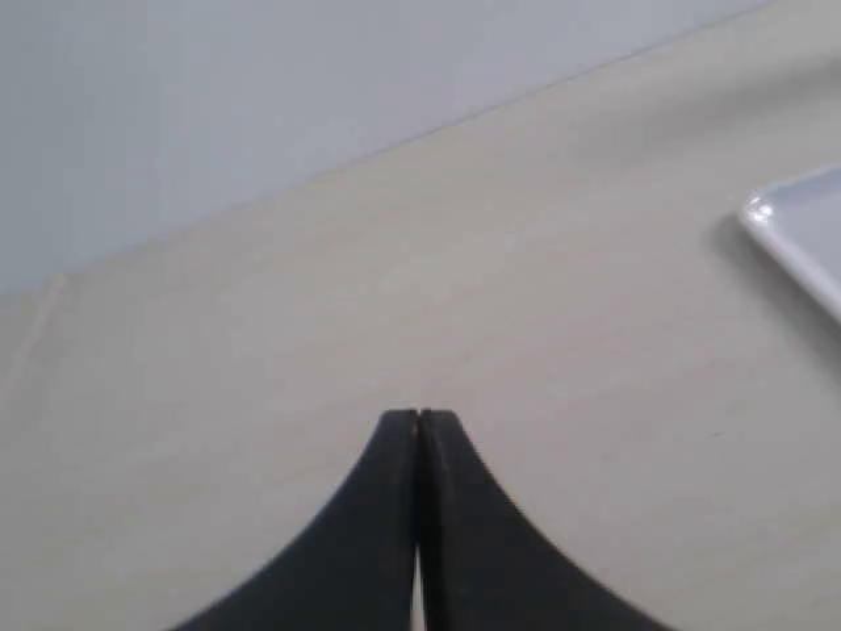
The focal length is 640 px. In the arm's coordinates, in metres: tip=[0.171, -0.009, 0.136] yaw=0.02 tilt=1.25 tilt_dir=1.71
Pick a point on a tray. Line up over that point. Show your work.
Tray: pixel (802, 230)
Where the gripper would land: below the picture
Error right in the picture ≈ 0.158 m
Error up in the picture ≈ 0.221 m
Picture right, in the arm's axes = (cos(yaw), sin(yaw)) = (cos(0.02), sin(0.02)) = (1.000, 0.020)
Picture up, in the arm's axes = (-sin(yaw), cos(yaw)) = (-0.020, 1.000)
Move = error right × picture right + error up × picture up = 0.158 × (1.000, 0.020) + 0.221 × (-0.020, 1.000) = (0.154, 0.224) m
New position = tip + move = (0.171, -0.009) + (0.154, 0.224) = (0.325, 0.215) m
Distance to move = √(0.154² + 0.224²) = 0.272 m
Lined up before the move (within 0.02 m)? 0.272 ≥ 0.02, so no
